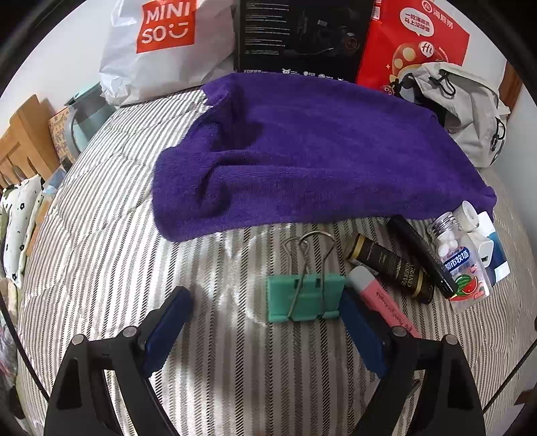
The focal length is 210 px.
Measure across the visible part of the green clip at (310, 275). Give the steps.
Physical span ≈ 3.9 cm
Opposite edges: (267, 278), (335, 274)
Span in the image = √((335 - 267)² + (278 - 274)²) = 68 px
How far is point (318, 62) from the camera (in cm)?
25.1
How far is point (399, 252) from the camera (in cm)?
13.3
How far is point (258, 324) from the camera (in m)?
0.108
